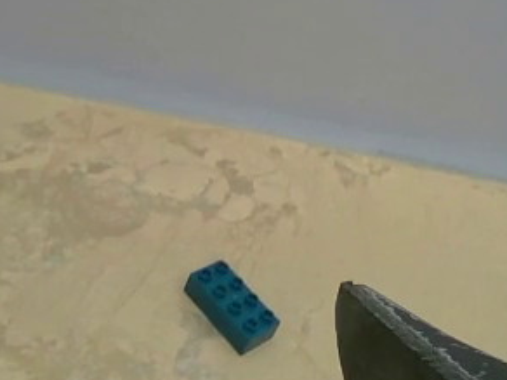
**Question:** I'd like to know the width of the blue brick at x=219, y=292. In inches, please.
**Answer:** I'd put it at 1.4 inches.

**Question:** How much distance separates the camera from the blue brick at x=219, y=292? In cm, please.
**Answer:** 46.3 centimetres.

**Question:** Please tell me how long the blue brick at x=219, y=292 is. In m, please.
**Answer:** It measures roughly 0.064 metres.

